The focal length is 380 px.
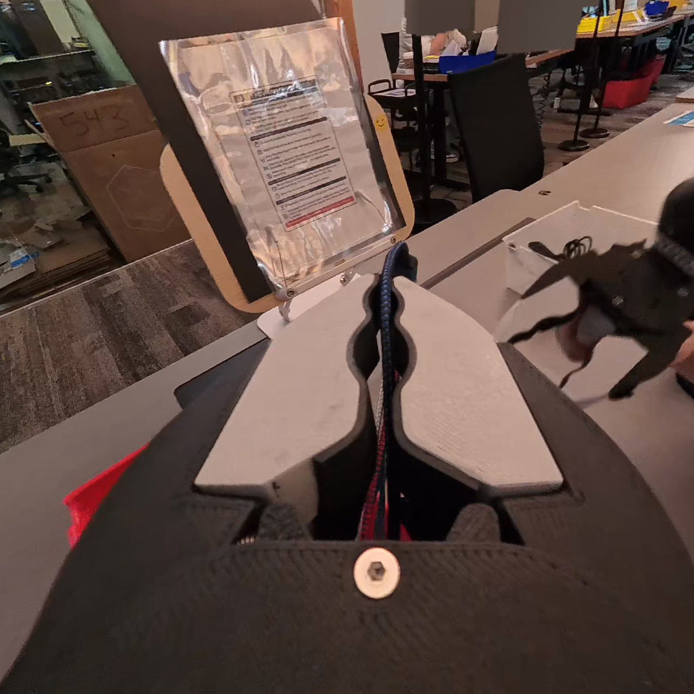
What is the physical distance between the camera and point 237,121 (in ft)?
1.532

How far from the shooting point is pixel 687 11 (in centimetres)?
328.3

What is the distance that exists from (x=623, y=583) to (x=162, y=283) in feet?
8.686

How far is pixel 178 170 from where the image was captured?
458mm

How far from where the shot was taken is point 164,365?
6.065 feet

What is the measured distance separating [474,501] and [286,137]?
0.544m

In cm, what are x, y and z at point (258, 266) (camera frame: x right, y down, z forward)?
(-11.3, -11.3, 52.2)

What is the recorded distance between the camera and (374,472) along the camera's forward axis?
119 millimetres

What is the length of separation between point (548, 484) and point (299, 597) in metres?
0.042

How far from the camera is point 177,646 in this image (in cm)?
5.1

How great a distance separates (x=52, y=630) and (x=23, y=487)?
0.638 meters

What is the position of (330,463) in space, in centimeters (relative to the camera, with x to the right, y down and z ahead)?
(-0.2, 2.0, 7.1)

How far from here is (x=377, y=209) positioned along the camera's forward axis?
0.585 m

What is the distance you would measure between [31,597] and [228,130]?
1.783 ft

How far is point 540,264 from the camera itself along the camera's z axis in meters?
0.574

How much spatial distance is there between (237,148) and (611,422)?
0.581 meters

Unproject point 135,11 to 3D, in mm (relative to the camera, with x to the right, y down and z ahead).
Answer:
(-244, -396, 437)

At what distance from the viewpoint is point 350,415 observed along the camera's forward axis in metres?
0.079
